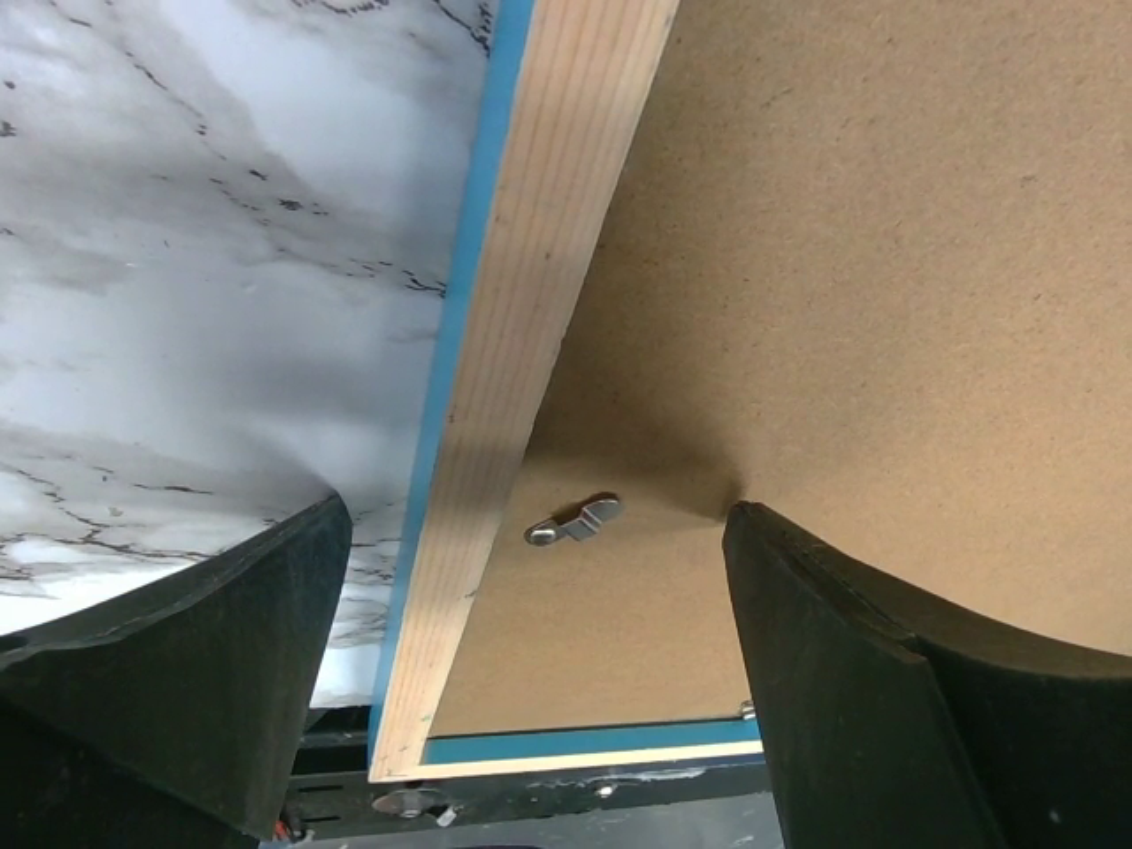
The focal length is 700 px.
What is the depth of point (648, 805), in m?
0.378
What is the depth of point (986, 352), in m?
0.134
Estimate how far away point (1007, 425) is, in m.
0.153
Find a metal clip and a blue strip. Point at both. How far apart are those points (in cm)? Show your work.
Metal clip: pixel (604, 508), depth ~ 15.0 cm
Blue strip: pixel (513, 43), depth ~ 7.9 cm
Gap across the image ~ 6.3 cm
Depth gap = 15.0 - 7.9 = 7.1 cm
Straight-line distance = sqrt(gap across the image**2 + depth gap**2) = sqrt(6.3**2 + 7.1**2) = 9.5 cm
